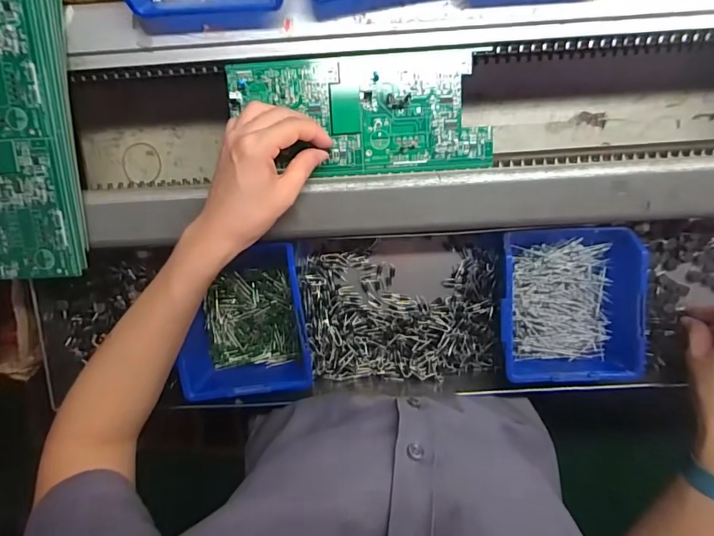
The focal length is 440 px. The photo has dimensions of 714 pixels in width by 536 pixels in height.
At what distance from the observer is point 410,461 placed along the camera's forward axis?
26.8 centimetres

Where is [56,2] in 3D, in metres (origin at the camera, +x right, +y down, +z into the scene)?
(-0.230, -0.203, 0.340)

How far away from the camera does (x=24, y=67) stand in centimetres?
33.3

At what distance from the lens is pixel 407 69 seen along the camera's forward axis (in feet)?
1.203

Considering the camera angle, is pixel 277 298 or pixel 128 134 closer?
pixel 277 298

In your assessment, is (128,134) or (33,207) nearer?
(33,207)

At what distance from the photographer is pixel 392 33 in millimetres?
354

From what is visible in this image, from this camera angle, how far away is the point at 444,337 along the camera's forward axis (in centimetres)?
43.8

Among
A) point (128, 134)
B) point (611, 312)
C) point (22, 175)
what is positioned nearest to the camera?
point (22, 175)

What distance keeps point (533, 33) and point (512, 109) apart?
0.116m

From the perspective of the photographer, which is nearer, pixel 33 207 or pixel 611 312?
pixel 33 207

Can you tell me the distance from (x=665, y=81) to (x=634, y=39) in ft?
0.390

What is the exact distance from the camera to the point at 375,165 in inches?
14.95

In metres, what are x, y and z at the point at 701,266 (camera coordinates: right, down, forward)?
(0.336, -0.001, 0.432)

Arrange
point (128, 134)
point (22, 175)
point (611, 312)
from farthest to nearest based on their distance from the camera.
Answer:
point (128, 134)
point (611, 312)
point (22, 175)

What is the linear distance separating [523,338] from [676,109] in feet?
0.970

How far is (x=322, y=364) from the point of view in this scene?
1.461 ft

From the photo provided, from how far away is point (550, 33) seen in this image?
35.7 cm

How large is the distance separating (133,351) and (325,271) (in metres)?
0.181

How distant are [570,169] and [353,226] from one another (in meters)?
0.189

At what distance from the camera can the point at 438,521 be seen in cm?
24.4

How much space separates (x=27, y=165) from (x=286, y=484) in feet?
1.023

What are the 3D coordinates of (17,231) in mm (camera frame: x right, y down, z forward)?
(-276, -30, 360)
